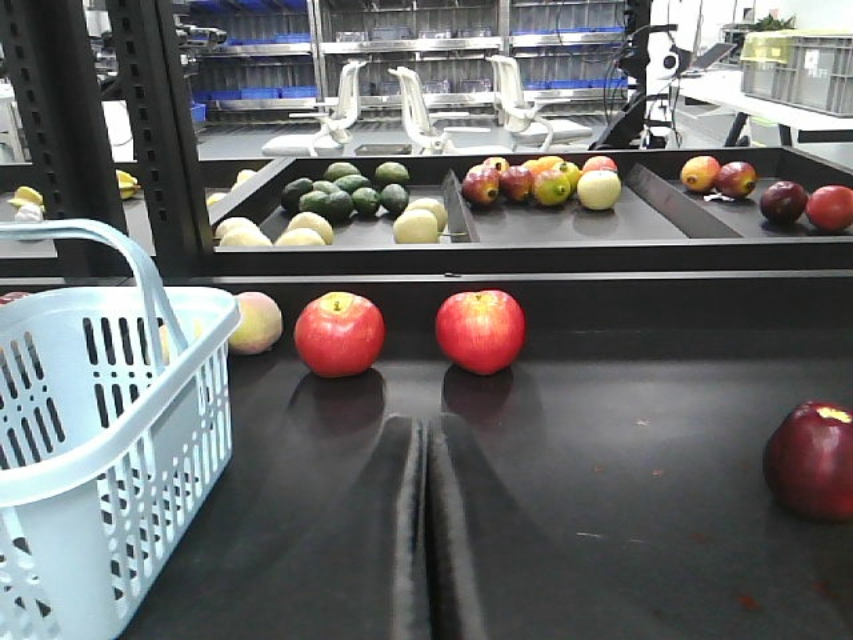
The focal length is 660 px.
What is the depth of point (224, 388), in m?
0.553
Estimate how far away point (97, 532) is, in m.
0.380
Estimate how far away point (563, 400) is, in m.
0.679
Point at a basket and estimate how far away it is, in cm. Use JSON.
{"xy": [116, 430], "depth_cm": 36.8}
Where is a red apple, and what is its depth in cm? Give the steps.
Pixel: (809, 450)
Edge pixels: (808, 402), (808, 516)
Apparent size = 516 - 402 = 114 px
Actual size ~ 8.4 cm
Depth = focal length * actual size / apparent size = 660 * 8.4 / 114 = 48.6 cm
